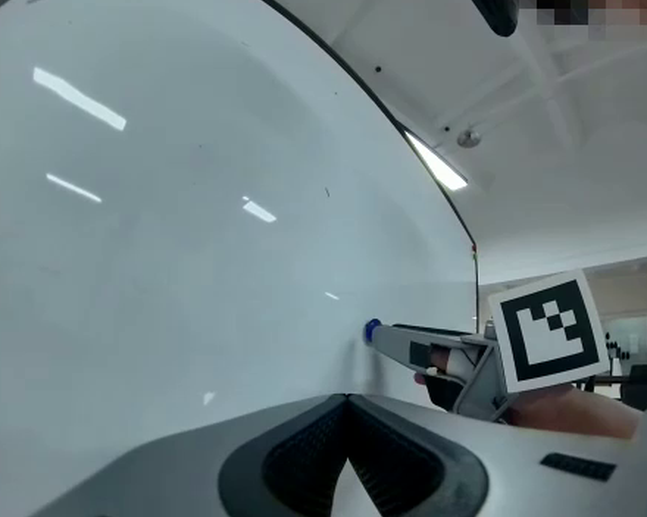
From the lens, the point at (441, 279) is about 45 centimeters away.
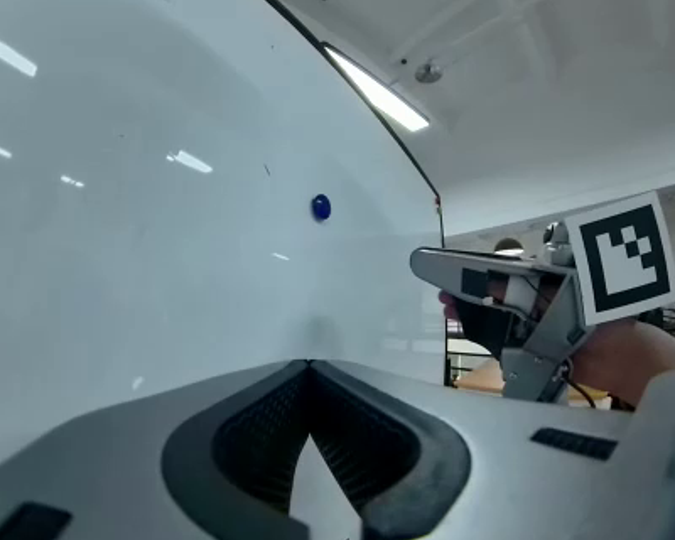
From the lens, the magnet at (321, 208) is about 28 centimeters away.
